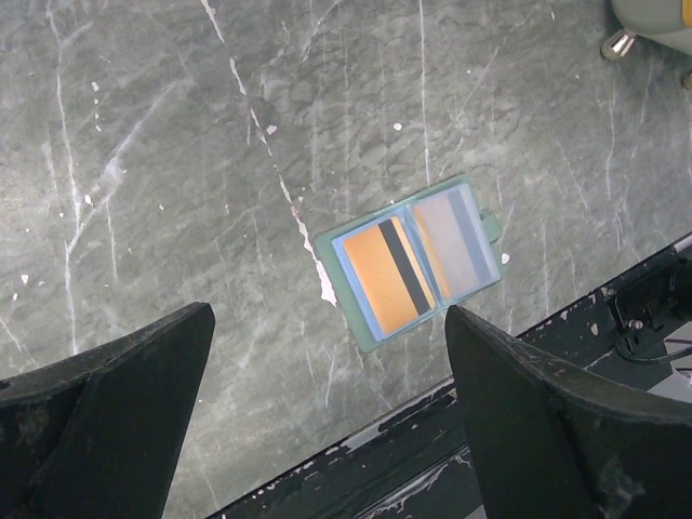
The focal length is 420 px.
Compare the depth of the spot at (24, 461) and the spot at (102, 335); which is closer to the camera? The spot at (24, 461).
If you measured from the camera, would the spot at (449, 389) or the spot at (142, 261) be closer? The spot at (142, 261).
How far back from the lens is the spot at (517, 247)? About 408 millimeters.
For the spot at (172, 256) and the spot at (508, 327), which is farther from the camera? The spot at (508, 327).
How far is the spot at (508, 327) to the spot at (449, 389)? About 84 millimeters.
